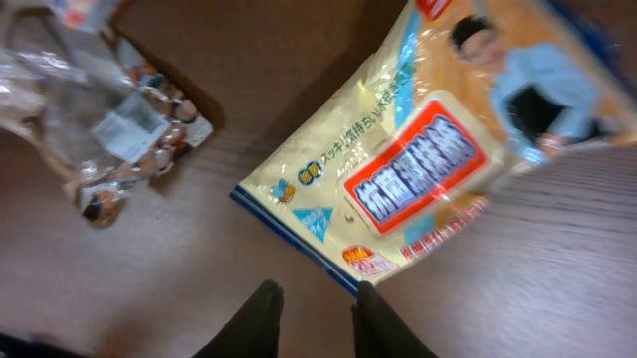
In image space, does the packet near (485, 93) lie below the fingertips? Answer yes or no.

no

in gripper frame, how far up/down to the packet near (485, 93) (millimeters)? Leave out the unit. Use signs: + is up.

45

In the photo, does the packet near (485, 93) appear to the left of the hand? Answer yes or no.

no

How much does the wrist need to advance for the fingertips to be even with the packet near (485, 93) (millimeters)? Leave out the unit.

78

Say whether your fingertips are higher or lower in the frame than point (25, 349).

higher

